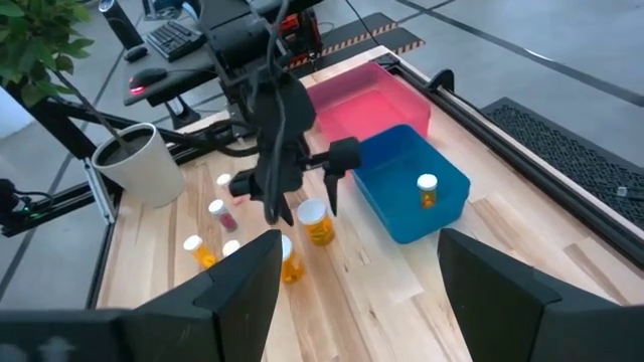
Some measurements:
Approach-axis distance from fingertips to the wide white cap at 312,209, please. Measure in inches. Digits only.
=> 14
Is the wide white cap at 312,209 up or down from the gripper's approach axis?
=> down
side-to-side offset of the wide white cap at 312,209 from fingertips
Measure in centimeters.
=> left by 3
